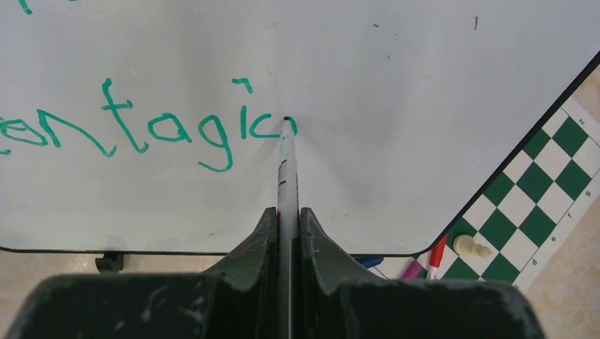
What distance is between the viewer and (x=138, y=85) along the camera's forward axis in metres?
0.162

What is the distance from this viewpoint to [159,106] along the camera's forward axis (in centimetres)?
17.2

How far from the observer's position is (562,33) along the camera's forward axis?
150 millimetres

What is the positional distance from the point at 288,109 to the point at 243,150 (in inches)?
1.73

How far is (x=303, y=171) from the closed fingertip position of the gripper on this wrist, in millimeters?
72

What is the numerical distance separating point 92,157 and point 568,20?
27.9cm

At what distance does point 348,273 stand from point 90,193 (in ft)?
0.750

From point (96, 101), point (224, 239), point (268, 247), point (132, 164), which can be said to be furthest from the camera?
point (224, 239)

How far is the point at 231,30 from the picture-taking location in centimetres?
14.2

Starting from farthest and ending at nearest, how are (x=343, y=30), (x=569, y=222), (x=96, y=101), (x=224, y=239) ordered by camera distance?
(x=569, y=222)
(x=224, y=239)
(x=96, y=101)
(x=343, y=30)

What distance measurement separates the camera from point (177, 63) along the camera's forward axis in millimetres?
153

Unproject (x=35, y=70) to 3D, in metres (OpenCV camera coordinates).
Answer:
(-0.134, -0.051, 0.153)

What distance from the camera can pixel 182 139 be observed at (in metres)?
0.191

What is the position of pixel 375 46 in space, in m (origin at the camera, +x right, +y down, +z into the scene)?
(0.037, -0.062, 0.151)

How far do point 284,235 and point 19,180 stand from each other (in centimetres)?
22.1

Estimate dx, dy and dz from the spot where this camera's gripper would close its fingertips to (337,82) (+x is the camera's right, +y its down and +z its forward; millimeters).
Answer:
(24, -69, 16)

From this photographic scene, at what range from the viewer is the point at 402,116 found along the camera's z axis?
183 mm

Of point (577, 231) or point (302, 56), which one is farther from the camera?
point (577, 231)

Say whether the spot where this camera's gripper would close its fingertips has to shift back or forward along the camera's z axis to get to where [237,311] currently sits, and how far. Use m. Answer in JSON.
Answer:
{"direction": "back", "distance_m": 0.110}

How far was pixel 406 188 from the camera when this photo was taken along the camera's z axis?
0.236m

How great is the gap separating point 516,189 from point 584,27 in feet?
0.854

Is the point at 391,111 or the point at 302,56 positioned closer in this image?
the point at 302,56

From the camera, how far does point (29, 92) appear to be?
16.1cm

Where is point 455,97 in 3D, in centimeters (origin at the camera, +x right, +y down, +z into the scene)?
(8.9, -4.3, 17.5)

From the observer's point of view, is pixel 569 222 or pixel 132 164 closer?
pixel 132 164

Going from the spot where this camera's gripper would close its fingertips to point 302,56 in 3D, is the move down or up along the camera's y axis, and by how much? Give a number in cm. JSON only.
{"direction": "up", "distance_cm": 7.8}

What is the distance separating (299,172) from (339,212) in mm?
63
